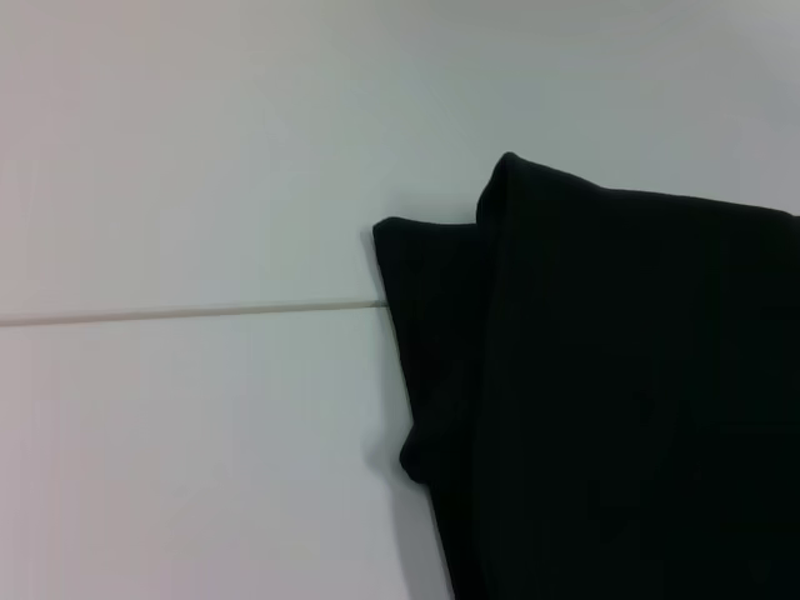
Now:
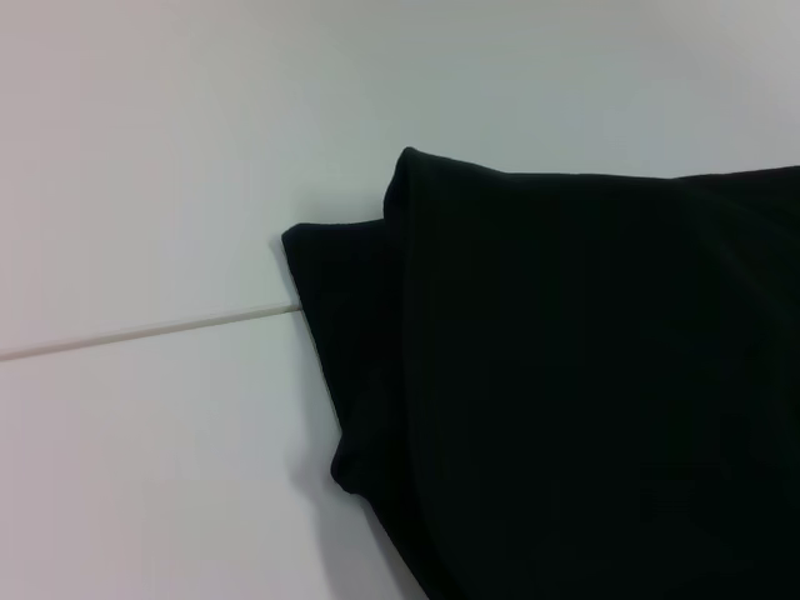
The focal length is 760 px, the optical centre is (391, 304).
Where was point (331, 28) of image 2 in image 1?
[432, 43]
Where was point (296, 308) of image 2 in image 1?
[382, 303]
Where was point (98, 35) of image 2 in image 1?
[208, 30]
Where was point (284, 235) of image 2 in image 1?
[375, 227]
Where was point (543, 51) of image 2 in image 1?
[643, 83]
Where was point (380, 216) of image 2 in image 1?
[472, 221]
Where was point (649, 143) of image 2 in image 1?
[749, 180]
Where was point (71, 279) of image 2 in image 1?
[165, 251]
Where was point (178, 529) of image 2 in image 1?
[249, 501]
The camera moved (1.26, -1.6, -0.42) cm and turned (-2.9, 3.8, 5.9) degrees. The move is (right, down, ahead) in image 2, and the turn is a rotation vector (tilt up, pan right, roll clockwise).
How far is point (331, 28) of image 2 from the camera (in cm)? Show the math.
Match in image 1: (432, 43)
Lens distortion: small
Without the rotation = (432, 43) rotated by (2.9, -3.8, -5.9) degrees = (352, -1)
Shift in y = -1 - 28 = -29 px
Pixels from centre = -1 - 304 = -305 px
Depth = (focal length * move down - pixels from centre * move ahead) / shift = (760 * (-1.6) - (-305) * (-0.42)) / (-29) = (-1216 - 128.1) / (-29) = -1344.1 / (-29) = 46.3 cm
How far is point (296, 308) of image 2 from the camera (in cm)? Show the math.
Match in image 1: (382, 303)
Lens distortion: small
Without the rotation = (382, 303) rotated by (2.9, -3.8, -5.9) degrees = (329, 268)
Shift in y = 268 - 308 = -40 px
Pixels from centre = 268 - 304 = -36 px
Depth = (focal length * move down - pixels from centre * move ahead) / shift = (760 * (-1.6) - (-36) * (-0.42)) / (-40) = (-1216 - 15.12) / (-40) = -1231.12 / (-40) = 30.8 cm
